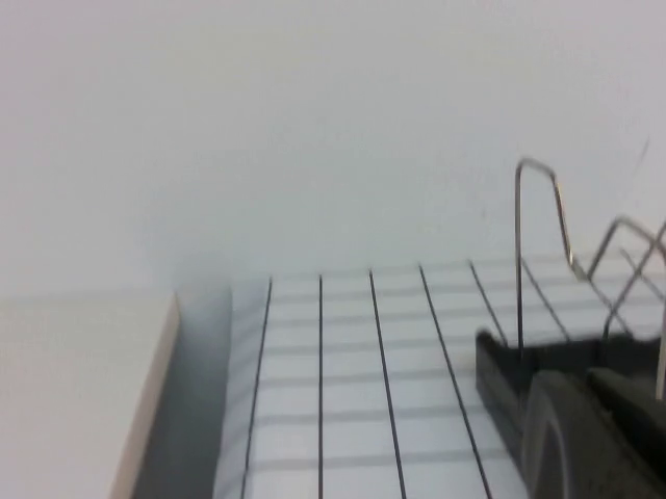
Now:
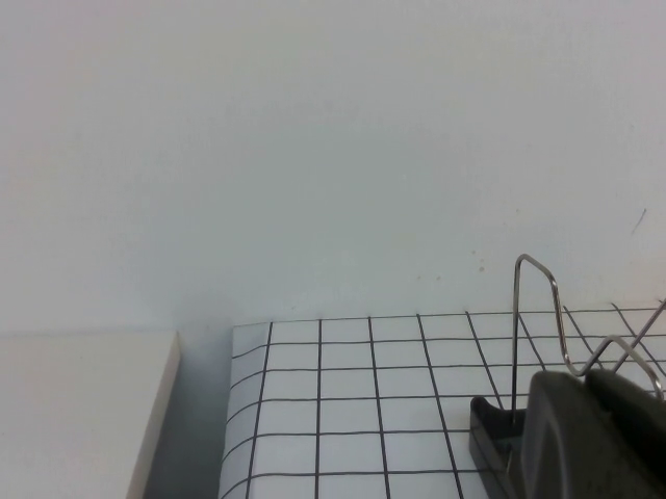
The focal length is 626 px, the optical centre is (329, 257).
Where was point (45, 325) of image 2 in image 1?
[40, 292]
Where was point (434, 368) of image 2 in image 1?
[438, 314]
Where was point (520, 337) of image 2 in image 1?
[524, 280]
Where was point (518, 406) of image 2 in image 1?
[526, 345]
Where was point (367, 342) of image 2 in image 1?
[369, 293]
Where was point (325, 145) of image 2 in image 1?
[316, 88]
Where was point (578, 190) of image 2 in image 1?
[578, 127]
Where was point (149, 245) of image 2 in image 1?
[141, 203]
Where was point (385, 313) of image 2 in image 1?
[386, 265]
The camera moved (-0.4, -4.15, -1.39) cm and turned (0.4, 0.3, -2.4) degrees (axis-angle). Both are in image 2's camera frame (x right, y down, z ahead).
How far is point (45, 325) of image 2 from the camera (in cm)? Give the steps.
Same point in image 1: (40, 292)
Lens distortion: small
With the camera's turn undone = (40, 292) rotated by (-0.4, -0.3, 2.4) degrees = (35, 284)
Parallax in y = 284 - 325 = -41 px
Pixels from centre = 284 - 257 = 27 px
Depth = (focal length * move down - pixels from centre * move ahead) / parallax = (626 * (-4.15) - 27 * (-1.39)) / (-41) = (-2597.9 - (-37.53)) / (-41) = -2560.37 / (-41) = 62.4 cm
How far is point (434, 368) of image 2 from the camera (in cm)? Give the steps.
Same point in image 1: (438, 314)
Lens distortion: small
With the camera's turn undone = (438, 314) rotated by (-0.4, -0.3, 2.4) degrees = (432, 323)
Parallax in y = 323 - 368 = -45 px
Pixels from centre = 323 - 257 = 66 px
Depth = (focal length * move down - pixels from centre * move ahead) / parallax = (626 * (-4.15) - 66 * (-1.39)) / (-45) = (-2597.9 - (-91.74)) / (-45) = -2506.16 / (-45) = 55.7 cm
